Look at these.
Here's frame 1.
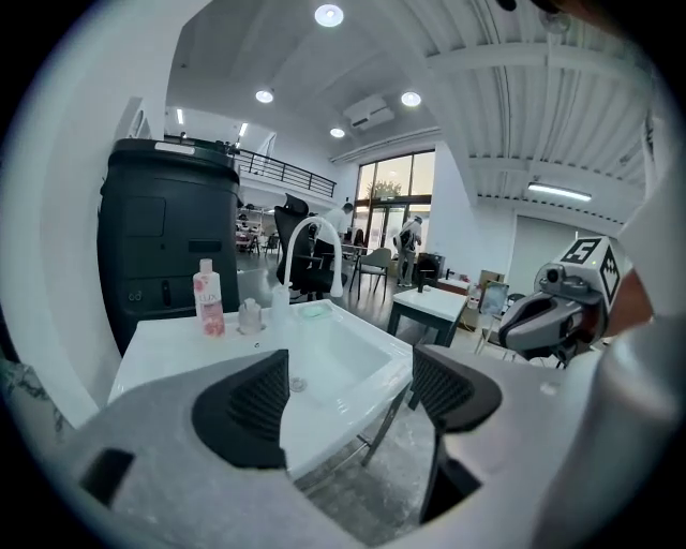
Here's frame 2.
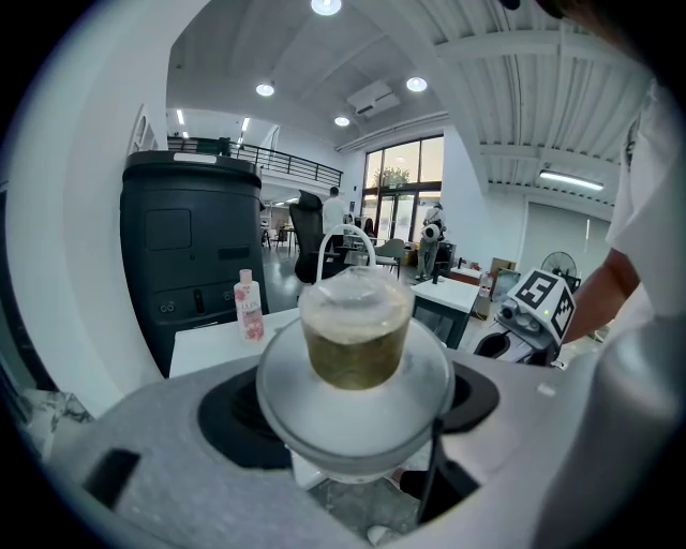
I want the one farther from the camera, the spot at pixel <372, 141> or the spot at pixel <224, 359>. It would be the spot at pixel <372, 141>.
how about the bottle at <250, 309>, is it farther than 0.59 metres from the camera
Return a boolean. false
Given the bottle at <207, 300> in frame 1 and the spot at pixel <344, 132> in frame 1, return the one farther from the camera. The spot at pixel <344, 132> in frame 1 is more distant.
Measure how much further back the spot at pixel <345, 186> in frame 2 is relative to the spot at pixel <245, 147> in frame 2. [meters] I'd say 2.76 metres.
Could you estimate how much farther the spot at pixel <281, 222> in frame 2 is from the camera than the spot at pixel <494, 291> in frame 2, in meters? Around 1.98 metres, I think.
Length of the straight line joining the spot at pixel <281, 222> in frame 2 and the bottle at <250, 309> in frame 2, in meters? Straight line: 5.60 metres.
